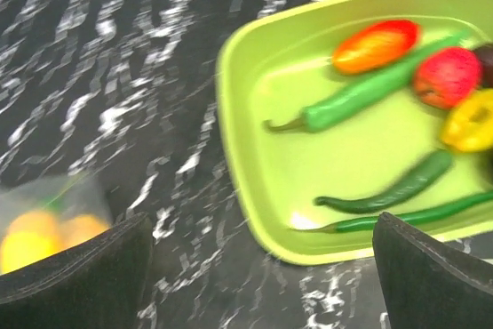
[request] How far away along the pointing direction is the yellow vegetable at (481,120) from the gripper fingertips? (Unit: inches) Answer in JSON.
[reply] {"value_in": 8.8}
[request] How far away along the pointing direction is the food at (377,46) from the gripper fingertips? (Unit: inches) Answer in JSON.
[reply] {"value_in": 12.3}
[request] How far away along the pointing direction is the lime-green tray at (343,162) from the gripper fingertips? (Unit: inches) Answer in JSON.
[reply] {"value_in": 8.8}
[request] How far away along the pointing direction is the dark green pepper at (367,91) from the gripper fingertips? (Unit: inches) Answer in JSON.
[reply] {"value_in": 11.1}
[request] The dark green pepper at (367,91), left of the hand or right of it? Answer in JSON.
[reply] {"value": "right"}
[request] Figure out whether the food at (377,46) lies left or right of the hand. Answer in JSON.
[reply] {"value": "right"}
